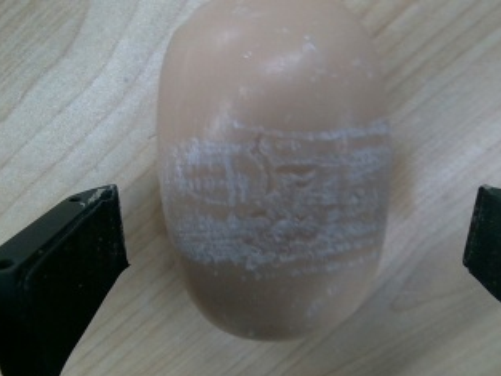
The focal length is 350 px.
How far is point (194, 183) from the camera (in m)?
0.069
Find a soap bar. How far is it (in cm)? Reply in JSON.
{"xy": [272, 132], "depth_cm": 6.5}
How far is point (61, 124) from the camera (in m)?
0.098
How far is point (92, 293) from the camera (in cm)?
7.6
